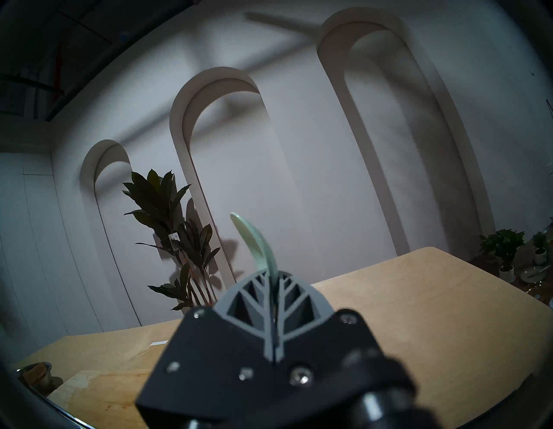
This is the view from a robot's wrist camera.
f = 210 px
Next: the spot at (174, 305) or the spot at (344, 92), which is closer to the camera?
Answer: The spot at (344, 92).
Need depth of the spot at (343, 12) from the camera.
Answer: ~1.36 m.
Are the camera and the spot at (373, 160) separated by more than 0.9 m? Write 1 for yes and 0 for no.
Answer: 1
Compared with the spot at (143, 175), is the spot at (297, 65) closer to the camera? Write 1 for yes and 0 for no.
Answer: 1
Quick one: depth of the spot at (442, 40)?
Answer: ~1.19 m.
Kindly provide the distance between the spot at (344, 92) and the spot at (174, 305).
Answer: ~2.43 m.
